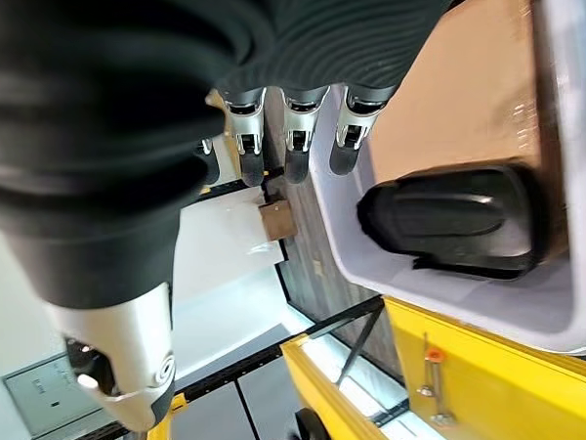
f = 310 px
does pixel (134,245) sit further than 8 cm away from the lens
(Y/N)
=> N
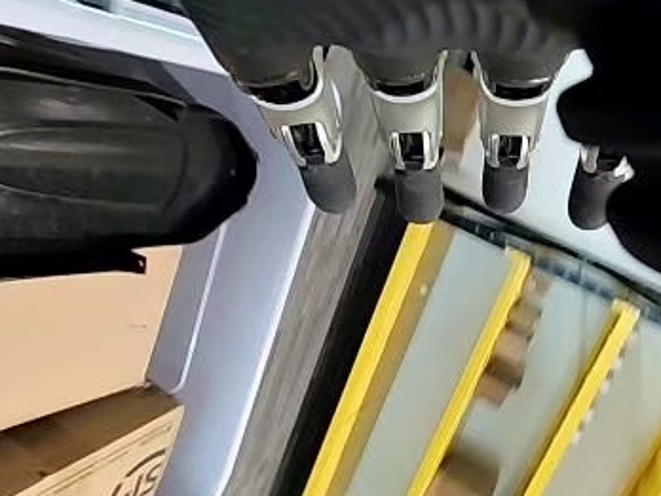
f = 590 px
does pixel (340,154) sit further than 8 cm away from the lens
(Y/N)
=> Y
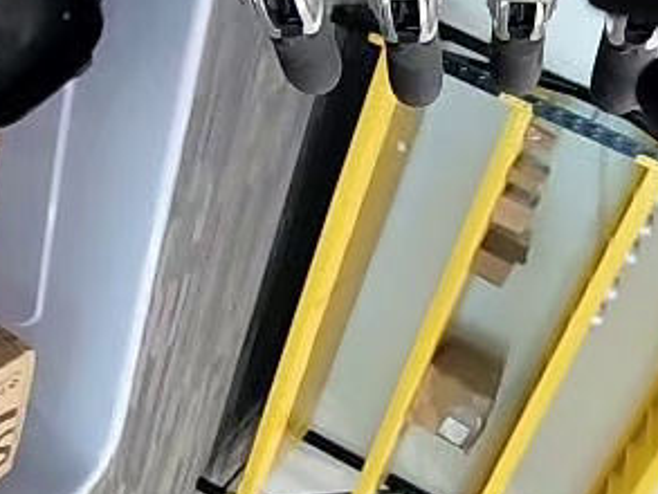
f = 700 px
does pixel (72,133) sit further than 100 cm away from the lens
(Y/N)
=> N
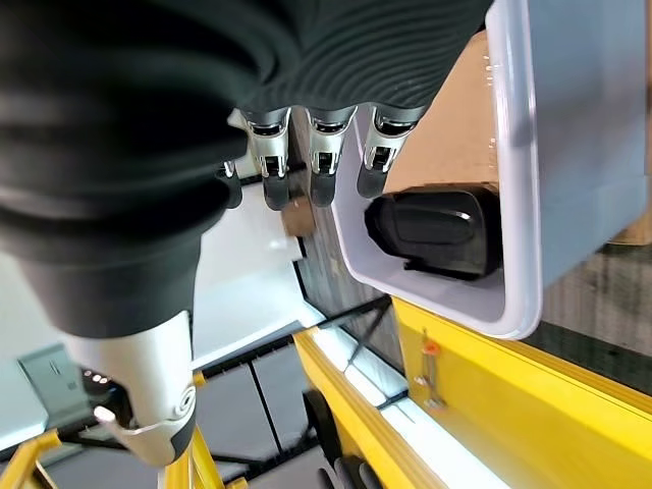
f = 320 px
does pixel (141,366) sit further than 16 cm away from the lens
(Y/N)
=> N
